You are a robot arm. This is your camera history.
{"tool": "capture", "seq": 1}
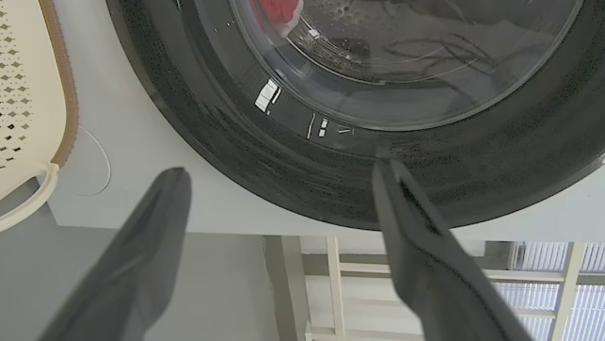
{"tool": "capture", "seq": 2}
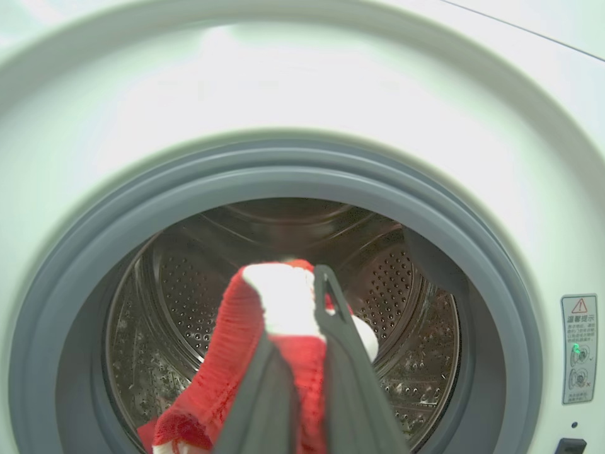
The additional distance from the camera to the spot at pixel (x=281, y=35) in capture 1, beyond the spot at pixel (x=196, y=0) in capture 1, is 84 mm.
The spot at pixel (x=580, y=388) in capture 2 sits 167 mm from the camera.
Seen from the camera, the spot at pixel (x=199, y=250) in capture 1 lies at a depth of 1040 mm.
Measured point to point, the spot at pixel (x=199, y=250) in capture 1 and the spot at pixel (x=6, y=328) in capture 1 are 527 mm apart.
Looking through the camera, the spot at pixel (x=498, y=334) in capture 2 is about 158 mm away.
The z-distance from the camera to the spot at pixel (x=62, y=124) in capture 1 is 415 mm.
